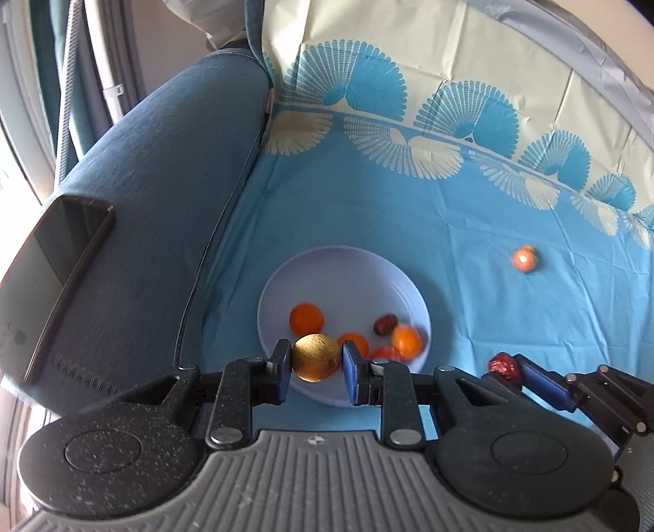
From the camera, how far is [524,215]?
20.36 inches

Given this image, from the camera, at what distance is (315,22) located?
17.38 inches

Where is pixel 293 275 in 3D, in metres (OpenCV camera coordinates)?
(-0.030, 0.003, 0.362)

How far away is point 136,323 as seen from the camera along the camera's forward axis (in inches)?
8.38

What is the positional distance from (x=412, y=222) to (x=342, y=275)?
0.172 m

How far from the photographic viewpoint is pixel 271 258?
0.401m

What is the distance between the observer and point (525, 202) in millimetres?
542

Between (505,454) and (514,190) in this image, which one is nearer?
(505,454)

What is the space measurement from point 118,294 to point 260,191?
0.312 m

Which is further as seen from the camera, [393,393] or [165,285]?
[165,285]

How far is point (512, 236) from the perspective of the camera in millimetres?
477

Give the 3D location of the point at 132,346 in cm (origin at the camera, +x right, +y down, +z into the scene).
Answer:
(-14.7, 5.7, 20.3)

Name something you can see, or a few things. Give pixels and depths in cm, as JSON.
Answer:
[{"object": "small orange citrus", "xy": [307, 318], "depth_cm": 32.1}, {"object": "blue fan-print cloth", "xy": [450, 229], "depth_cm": 46.9}, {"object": "pale lilac round plate", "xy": [348, 266], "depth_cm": 38.4}, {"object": "round golden-brown fruit", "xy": [316, 357], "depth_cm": 13.3}, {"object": "blue sofa armrest", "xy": [164, 172], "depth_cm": 27.3}, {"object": "dark red date", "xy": [385, 324], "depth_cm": 33.6}]

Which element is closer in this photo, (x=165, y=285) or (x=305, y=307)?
(x=165, y=285)

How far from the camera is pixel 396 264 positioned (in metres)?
0.418

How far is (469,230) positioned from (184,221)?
17.17 inches

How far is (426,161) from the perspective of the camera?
570mm

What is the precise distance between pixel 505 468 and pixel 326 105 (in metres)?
0.645
